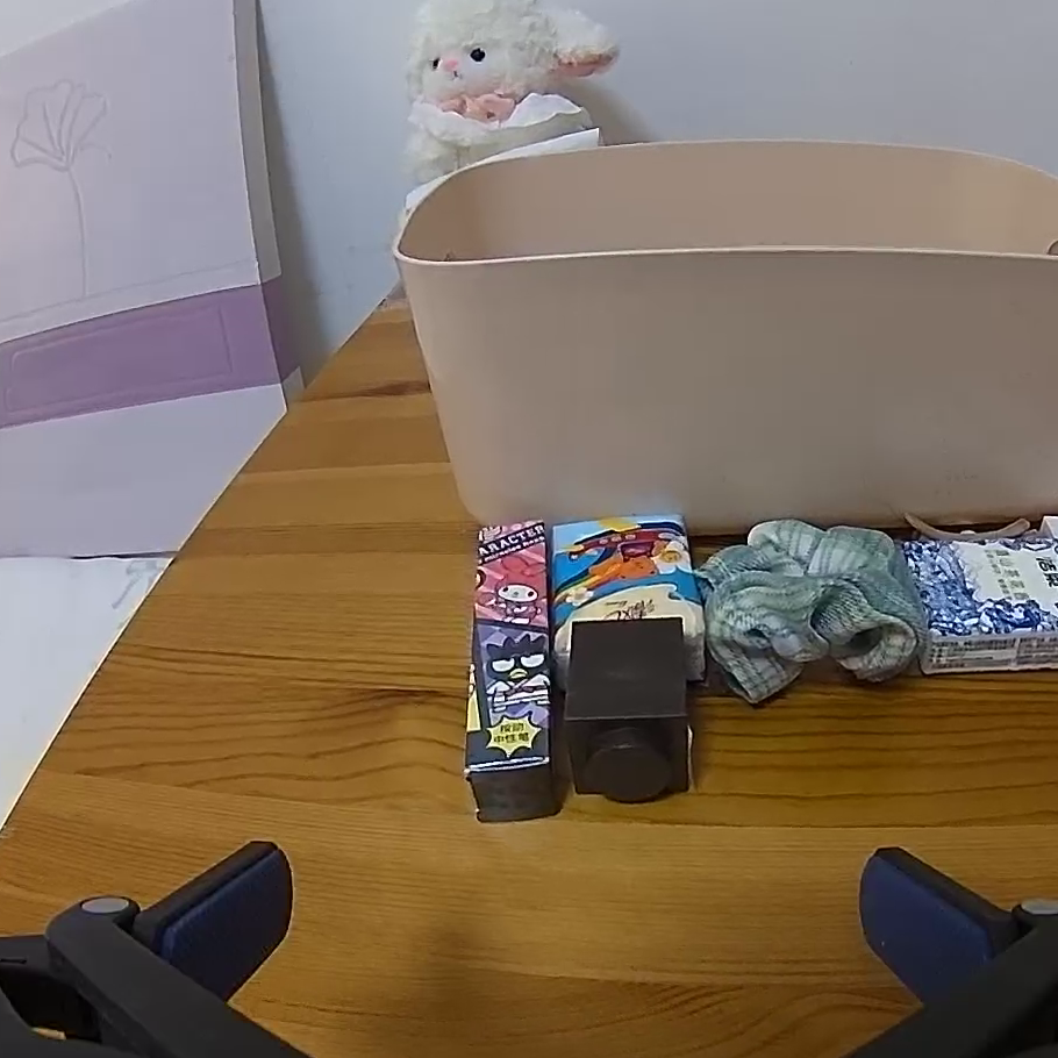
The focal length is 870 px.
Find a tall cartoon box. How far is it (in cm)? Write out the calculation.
Position in the image: (512, 660)
Endpoints: (471, 675), (551, 671)
Size in pixels = sqrt((551 - 471)^2 + (675 - 671)^2) = 80 px
Real size: about 2.4 cm
Depth = focal length * real size / size in pixels = 870 * 2.4 / 80 = 26.1 cm
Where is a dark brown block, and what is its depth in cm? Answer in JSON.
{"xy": [628, 719], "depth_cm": 22.6}
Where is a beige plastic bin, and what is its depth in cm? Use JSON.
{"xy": [783, 376], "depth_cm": 26.9}
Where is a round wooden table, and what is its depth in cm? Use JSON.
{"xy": [812, 852], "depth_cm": 22.6}
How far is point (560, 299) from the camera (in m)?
0.253
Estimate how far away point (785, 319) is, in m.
0.253
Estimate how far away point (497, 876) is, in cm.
23.1
